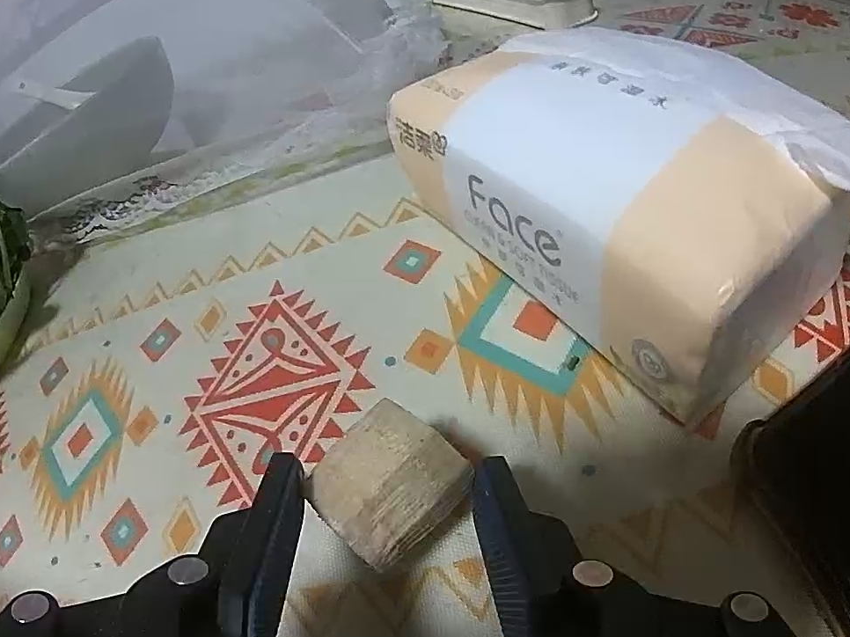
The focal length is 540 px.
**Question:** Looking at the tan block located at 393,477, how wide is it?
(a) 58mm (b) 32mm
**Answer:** (b) 32mm

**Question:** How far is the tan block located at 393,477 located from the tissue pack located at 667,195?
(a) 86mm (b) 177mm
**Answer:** (a) 86mm

